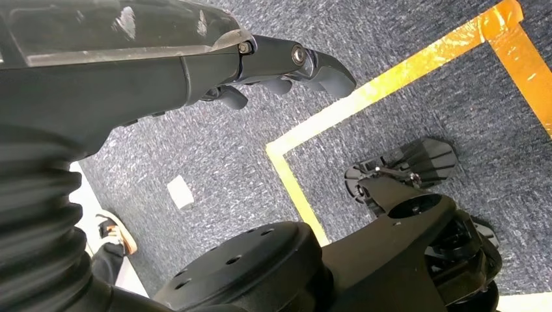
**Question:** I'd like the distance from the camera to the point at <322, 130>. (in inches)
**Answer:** 31 inches

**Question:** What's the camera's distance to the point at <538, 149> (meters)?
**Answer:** 0.53 meters

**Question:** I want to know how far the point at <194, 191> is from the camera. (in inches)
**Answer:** 48 inches

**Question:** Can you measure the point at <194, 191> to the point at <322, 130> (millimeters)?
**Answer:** 688 millimeters

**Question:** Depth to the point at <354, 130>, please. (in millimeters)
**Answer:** 723 millimeters

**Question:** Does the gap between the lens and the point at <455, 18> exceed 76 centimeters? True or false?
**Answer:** False

